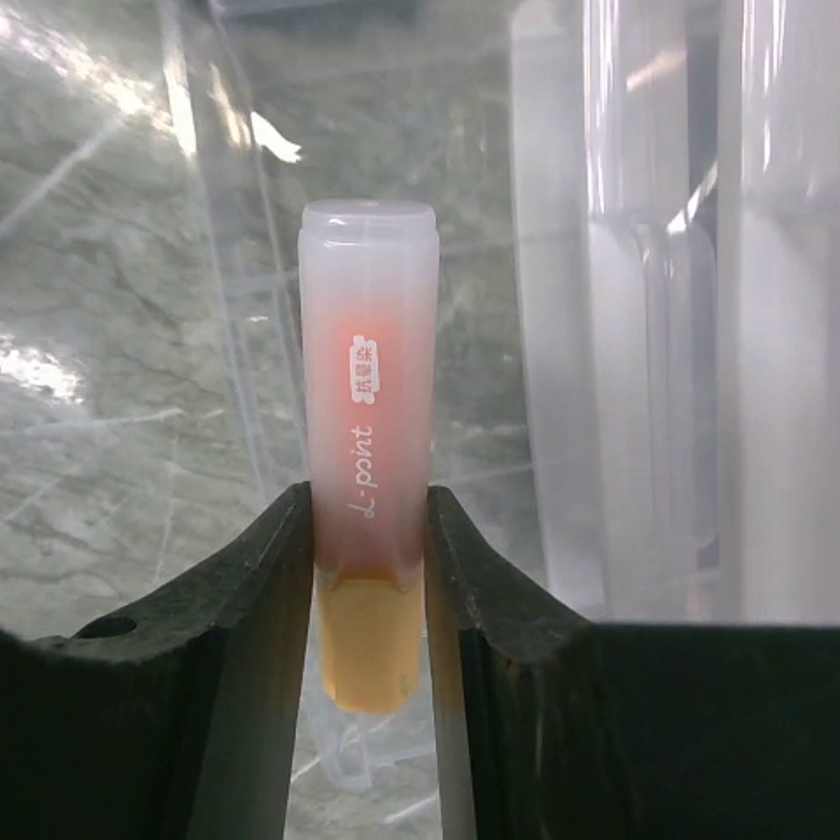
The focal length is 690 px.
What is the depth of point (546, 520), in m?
0.270
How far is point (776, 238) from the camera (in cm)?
17.5
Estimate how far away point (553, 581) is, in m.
0.276
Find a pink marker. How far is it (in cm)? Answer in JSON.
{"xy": [368, 350], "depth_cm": 12.1}
